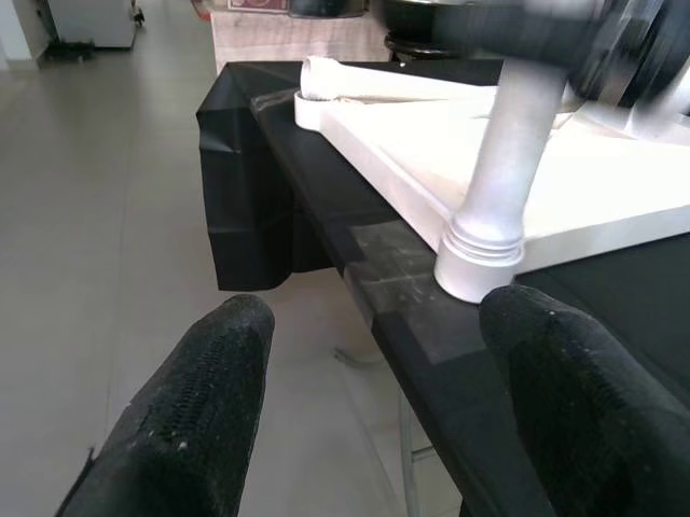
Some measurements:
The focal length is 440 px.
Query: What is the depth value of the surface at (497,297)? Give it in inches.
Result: It's about 3.9 in away.
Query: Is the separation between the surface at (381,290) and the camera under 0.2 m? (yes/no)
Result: No.
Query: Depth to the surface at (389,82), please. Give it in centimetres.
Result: Maybe 48.3 cm.
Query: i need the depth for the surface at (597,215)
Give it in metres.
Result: Roughly 0.335 m from the viewpoint.
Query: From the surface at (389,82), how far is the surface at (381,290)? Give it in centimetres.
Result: It comes to 28.7 cm.
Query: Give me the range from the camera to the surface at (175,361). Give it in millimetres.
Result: Roughly 72 mm from the viewpoint.
